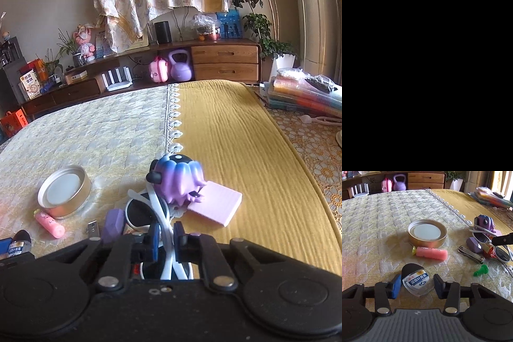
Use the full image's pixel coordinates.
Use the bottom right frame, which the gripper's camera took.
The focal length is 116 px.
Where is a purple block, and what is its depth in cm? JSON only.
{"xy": [472, 244], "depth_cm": 20.7}
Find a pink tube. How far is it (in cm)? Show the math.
Pixel: (431, 252)
Endpoints: (412, 251), (447, 255)
Size in the image = sqrt((447 - 412)**2 + (255 - 251)**2) = 35 px
Real size ~ 5.9 cm
Depth = focal length * real size / size in the image = 116 * 5.9 / 35 = 19.6 cm
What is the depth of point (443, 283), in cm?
10.5
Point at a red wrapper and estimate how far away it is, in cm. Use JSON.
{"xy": [488, 250], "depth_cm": 19.4}
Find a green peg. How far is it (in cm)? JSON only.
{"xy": [481, 270], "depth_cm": 16.7}
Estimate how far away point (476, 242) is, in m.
0.209
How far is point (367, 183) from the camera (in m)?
1.452
